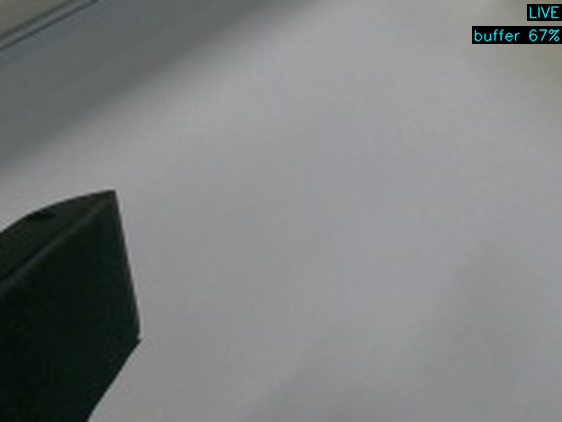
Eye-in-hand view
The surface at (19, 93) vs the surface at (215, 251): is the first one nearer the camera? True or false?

false

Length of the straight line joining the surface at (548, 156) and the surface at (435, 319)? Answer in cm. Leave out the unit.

6.6

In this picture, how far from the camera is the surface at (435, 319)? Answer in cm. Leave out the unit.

15.1

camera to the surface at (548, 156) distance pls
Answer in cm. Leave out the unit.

18.1

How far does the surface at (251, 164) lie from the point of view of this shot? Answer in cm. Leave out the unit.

18.2

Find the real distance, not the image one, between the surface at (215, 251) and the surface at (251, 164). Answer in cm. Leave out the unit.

2.9

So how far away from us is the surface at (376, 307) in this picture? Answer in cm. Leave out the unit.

15.4

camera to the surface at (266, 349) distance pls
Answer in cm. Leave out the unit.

14.9

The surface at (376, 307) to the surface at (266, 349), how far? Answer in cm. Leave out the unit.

2.8

